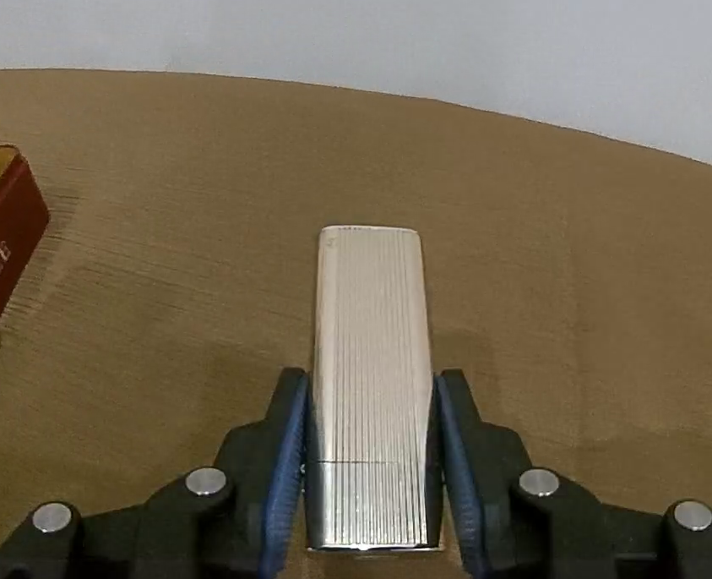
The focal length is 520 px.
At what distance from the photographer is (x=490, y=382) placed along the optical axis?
202 millimetres

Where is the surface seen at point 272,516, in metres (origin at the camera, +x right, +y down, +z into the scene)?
(-0.013, 0.037, 0.077)

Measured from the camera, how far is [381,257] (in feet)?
0.422

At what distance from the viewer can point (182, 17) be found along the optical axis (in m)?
0.343

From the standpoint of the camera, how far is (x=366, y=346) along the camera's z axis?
11.6cm

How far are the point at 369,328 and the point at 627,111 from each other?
10.63 inches

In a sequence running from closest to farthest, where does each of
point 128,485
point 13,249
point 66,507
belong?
1. point 66,507
2. point 128,485
3. point 13,249

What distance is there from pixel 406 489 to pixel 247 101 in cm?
31.4

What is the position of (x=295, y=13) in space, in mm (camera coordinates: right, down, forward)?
(-43, -186, 316)

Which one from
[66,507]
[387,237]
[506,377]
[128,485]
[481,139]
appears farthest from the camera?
[481,139]

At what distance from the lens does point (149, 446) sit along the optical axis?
185 mm

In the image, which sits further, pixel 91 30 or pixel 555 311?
pixel 91 30

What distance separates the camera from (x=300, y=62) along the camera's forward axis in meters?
0.345

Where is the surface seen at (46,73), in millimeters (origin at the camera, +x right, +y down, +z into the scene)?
(-308, -203, 413)

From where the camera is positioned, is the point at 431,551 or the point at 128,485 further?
the point at 128,485

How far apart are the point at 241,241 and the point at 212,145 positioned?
0.093 meters

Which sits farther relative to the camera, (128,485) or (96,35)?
(96,35)

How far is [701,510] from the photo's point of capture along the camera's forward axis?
0.065 m

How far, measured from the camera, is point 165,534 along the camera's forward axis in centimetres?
6.8

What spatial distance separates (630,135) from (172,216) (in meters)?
0.290

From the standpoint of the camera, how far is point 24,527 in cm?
6.4

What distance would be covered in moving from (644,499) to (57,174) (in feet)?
1.216

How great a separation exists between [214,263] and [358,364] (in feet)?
0.504
